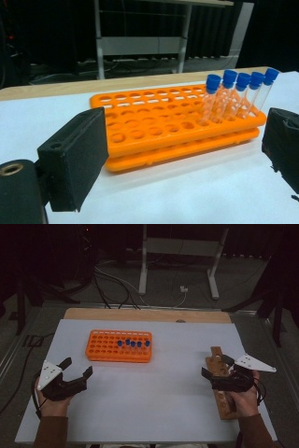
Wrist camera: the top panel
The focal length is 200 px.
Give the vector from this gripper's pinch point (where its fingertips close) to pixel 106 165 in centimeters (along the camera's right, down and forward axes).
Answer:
(-6.8, 5.5, 12.8)

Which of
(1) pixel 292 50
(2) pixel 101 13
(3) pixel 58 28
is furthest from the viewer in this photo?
(2) pixel 101 13

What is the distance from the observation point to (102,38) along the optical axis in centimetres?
164.4

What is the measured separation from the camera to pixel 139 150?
237 mm

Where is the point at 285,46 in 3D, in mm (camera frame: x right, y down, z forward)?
(845, -410, 1187)

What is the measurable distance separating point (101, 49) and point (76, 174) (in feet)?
5.563

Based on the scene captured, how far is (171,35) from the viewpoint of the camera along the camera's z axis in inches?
87.25

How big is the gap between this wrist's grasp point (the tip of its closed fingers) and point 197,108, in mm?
194

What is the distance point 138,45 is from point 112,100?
1577mm

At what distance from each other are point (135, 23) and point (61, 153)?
209.9 centimetres

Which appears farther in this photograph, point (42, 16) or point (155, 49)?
point (155, 49)

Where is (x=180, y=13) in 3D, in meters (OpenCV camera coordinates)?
(0.330, -1.031, 2.096)

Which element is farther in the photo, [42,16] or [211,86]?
[42,16]

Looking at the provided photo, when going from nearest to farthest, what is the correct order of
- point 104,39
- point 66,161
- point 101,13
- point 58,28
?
point 66,161 < point 58,28 < point 104,39 < point 101,13

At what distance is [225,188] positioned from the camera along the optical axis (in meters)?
0.239

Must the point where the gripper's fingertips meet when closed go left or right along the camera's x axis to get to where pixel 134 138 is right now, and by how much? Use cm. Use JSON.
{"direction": "left", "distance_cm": 3.7}

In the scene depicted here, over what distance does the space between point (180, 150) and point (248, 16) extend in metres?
2.803

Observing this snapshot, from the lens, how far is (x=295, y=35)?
1.109 meters

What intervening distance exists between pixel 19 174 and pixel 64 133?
19 mm

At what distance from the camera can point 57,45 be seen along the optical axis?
1598 mm

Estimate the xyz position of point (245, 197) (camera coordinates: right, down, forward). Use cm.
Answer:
(11.3, 10.1, 23.0)

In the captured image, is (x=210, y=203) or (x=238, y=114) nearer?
(x=210, y=203)

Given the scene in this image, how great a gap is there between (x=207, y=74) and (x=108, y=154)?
0.540m

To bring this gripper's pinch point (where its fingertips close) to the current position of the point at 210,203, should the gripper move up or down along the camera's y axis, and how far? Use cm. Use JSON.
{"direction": "down", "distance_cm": 9.6}

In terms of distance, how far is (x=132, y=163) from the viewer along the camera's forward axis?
243 mm

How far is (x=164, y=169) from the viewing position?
0.857ft

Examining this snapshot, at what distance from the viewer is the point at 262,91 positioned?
27.0 centimetres
